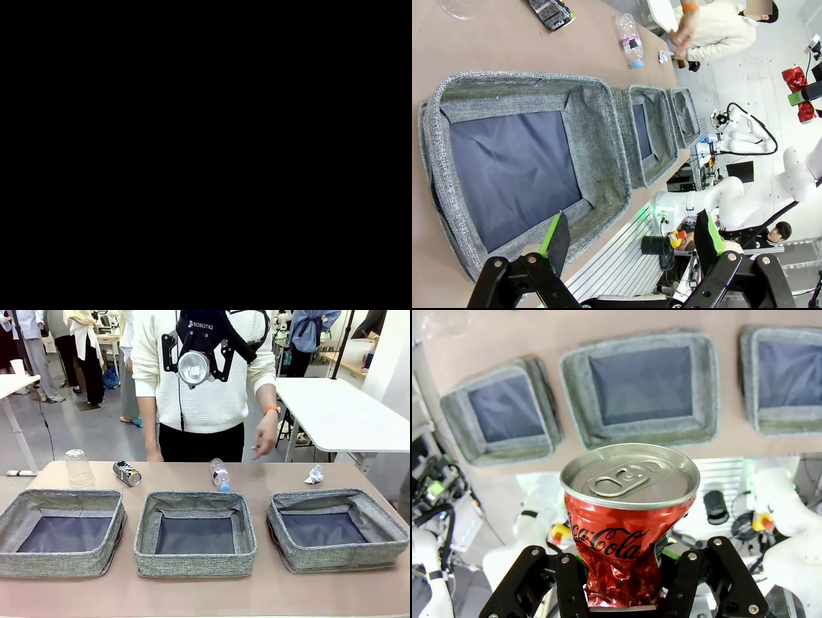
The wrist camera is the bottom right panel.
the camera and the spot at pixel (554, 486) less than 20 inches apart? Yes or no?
No
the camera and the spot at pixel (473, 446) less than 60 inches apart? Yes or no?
Yes
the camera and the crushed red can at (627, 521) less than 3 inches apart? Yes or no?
No
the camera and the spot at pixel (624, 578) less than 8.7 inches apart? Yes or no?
Yes
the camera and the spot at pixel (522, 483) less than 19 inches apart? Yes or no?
No
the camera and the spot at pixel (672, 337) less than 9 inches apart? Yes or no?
No
